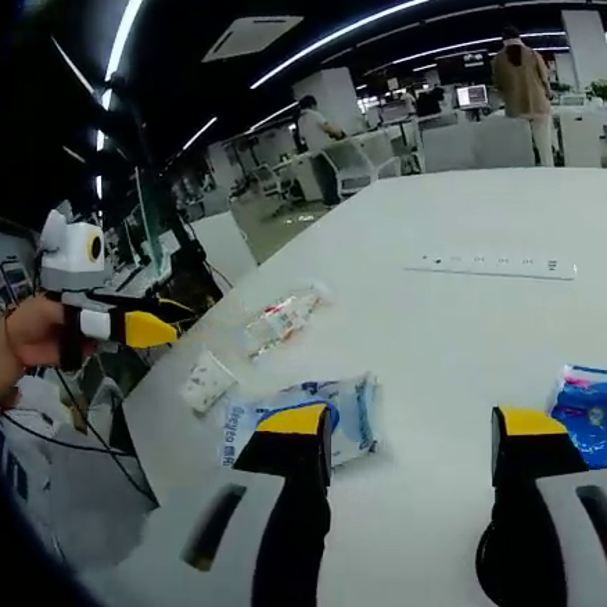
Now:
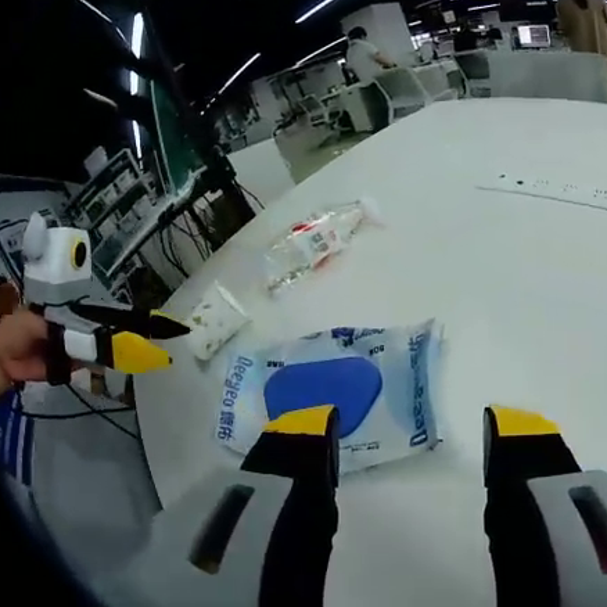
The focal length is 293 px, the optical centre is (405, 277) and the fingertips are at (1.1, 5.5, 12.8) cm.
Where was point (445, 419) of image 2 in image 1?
[382, 434]
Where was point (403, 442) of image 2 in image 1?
[354, 449]
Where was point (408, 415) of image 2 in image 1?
[356, 432]
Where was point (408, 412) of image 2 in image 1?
[356, 430]
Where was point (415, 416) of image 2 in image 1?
[360, 432]
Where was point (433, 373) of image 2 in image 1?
[370, 406]
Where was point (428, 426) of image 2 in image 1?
[369, 436]
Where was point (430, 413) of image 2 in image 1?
[369, 429]
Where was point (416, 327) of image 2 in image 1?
[358, 377]
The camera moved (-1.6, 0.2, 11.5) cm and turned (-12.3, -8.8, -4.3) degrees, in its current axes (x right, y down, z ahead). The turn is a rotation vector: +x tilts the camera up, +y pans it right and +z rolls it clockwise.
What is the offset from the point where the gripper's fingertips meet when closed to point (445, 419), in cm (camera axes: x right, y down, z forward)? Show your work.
In image 1: (382, 434)
Lens distortion: too large to triangulate
Depth ≈ 18.2 cm
Right of the camera ≈ 2.8 cm
Down from the camera ≈ 9.7 cm
Offset = (right, down, depth) - fingertips = (2.8, 9.7, 18.2) - (1.1, 5.5, 12.8) = (1.7, 4.2, 5.4) cm
Would the fingertips close on that exact spot? no
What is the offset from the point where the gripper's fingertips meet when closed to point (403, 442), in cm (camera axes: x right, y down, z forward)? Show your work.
In image 1: (354, 449)
Lens distortion: too large to triangulate
Depth ≈ 16.3 cm
Right of the camera ≈ -0.1 cm
Down from the camera ≈ 10.4 cm
Offset = (right, down, depth) - fingertips = (-0.1, 10.4, 16.3) - (1.1, 5.5, 12.8) = (-1.2, 4.9, 3.5) cm
Would the fingertips close on that exact spot? no
